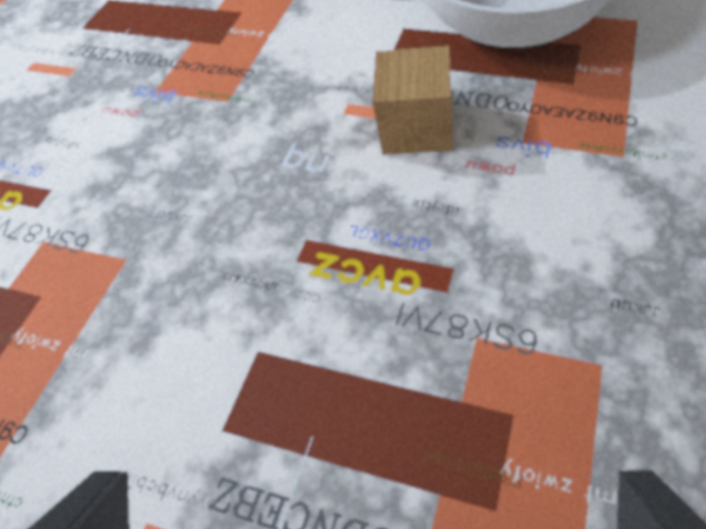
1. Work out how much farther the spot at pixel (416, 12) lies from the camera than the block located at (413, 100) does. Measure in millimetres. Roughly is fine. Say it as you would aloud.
eighty-seven millimetres
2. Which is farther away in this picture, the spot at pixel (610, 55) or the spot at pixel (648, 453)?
the spot at pixel (610, 55)
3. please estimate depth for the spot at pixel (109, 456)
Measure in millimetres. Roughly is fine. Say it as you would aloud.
two hundred thirty-one millimetres
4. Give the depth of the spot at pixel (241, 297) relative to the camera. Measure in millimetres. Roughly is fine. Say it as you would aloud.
two hundred fifty-eight millimetres
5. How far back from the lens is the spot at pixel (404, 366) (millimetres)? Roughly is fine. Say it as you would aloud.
two hundred twenty-nine millimetres
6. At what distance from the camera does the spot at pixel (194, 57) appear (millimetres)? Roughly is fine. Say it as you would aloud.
three hundred fifty-two millimetres
